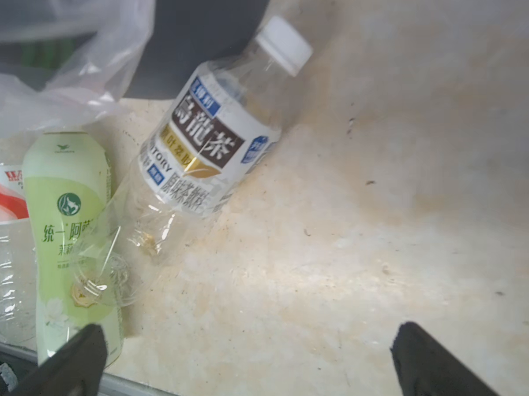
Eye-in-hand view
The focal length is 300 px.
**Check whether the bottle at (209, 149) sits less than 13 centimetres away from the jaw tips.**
yes

